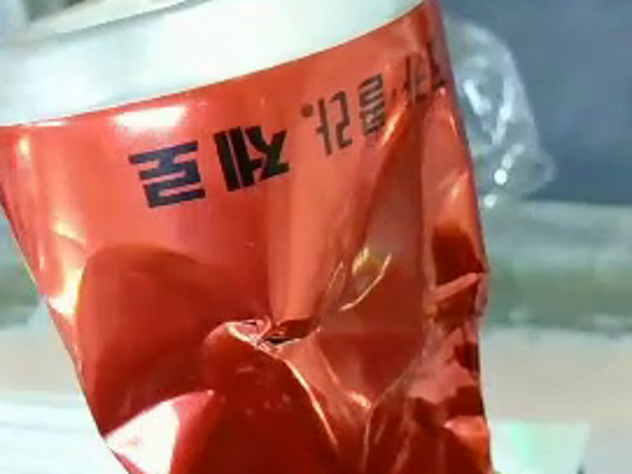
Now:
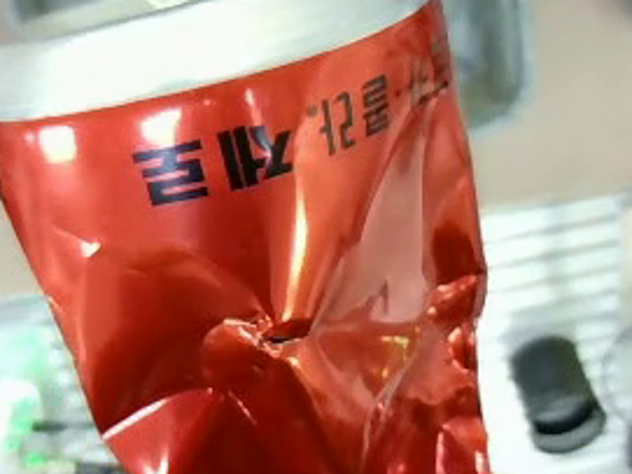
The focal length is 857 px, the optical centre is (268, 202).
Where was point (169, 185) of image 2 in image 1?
moved
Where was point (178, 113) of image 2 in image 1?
moved
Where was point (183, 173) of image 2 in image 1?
moved
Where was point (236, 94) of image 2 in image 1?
moved
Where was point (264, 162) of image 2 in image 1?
moved
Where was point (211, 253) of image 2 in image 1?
moved
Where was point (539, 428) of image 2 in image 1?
out of view
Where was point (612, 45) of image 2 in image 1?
hidden
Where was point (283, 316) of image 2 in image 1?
moved
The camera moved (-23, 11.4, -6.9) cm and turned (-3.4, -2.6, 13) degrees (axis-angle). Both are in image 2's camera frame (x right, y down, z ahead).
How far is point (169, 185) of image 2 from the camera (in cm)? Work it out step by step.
Match in image 1: it moved, so can't triangulate
Depth by eye ≈ 8.6 cm
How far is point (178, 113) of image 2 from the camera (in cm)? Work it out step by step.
Match in image 1: it moved, so can't triangulate
Depth by eye ≈ 8.3 cm
